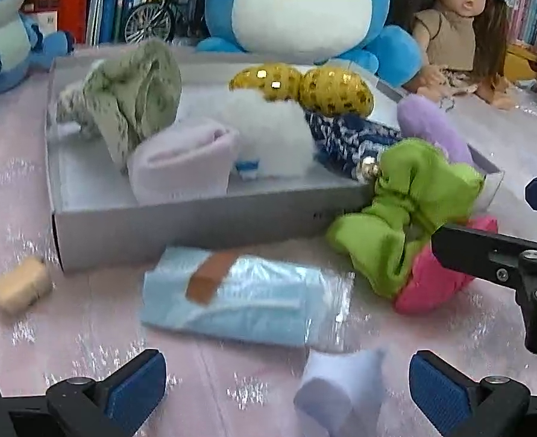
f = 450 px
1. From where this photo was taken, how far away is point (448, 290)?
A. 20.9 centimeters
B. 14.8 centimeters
A.
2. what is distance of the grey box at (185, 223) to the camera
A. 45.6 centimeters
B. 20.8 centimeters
B.
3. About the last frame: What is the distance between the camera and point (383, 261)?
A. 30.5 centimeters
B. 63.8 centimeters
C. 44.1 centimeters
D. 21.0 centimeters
D.
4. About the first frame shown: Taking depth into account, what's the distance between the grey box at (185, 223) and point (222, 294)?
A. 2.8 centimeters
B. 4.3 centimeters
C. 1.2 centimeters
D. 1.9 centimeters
B.
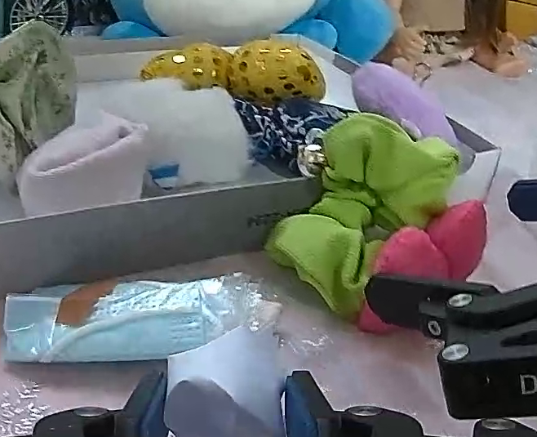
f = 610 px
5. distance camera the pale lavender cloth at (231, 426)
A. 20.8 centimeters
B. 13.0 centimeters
B.
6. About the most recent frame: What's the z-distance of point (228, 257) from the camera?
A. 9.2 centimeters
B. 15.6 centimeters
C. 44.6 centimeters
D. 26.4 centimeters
D.
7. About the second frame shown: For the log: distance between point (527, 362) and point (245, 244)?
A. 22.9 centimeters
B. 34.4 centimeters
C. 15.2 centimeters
C.
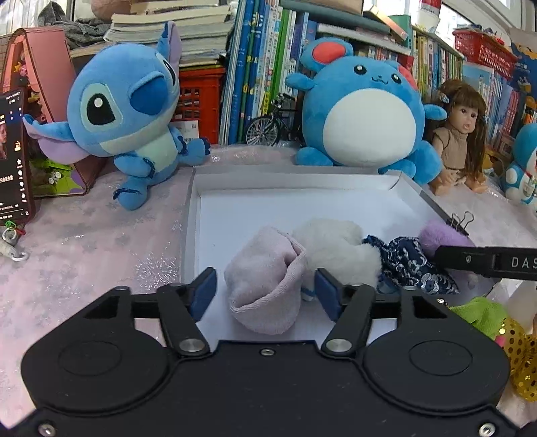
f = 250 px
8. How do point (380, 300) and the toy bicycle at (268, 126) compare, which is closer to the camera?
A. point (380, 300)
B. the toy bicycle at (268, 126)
A.
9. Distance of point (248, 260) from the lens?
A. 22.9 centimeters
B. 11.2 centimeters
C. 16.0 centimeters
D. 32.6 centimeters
C.
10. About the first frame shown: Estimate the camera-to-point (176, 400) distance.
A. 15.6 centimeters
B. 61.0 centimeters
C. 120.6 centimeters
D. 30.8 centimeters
A.
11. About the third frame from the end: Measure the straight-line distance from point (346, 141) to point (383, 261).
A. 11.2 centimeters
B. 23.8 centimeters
A.
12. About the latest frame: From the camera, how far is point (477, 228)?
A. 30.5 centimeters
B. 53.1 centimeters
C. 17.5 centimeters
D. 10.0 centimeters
A.
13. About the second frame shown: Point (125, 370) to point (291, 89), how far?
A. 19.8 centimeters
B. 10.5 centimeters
A.
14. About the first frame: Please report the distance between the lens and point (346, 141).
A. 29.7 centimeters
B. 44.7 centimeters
A.
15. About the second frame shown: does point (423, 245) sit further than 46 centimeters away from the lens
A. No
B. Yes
A.
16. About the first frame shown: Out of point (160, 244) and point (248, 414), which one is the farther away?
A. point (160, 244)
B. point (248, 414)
A.
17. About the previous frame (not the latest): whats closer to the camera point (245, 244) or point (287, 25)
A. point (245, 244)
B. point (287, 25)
A.
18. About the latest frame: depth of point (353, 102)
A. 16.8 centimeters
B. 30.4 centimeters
B.
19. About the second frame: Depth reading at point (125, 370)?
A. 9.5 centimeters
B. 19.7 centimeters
B.
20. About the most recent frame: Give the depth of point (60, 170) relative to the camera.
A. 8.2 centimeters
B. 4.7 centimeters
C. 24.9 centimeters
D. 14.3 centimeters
C.
